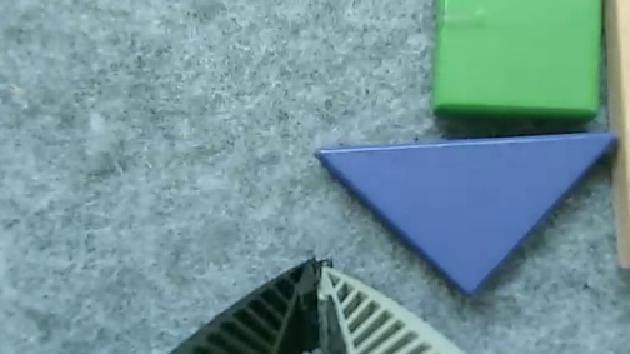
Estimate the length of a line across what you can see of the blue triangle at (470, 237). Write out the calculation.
Physical size ≈ 3.1 cm
Endpoints: (465, 140), (474, 290)
Apparent size = sqrt((474 - 465)^2 + (290 - 140)^2) = 150 px
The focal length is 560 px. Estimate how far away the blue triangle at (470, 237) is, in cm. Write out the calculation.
Distance = focal length * physical size / apparent size = 560 * 3.1 / 150 = 11.6 cm
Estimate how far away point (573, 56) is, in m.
0.116
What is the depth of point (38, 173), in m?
0.133
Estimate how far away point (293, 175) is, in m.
0.129
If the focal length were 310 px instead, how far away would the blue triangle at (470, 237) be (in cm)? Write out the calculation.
Distance = focal length * physical size / apparent size = 310 * 3.1 / 150 = 6.4 cm
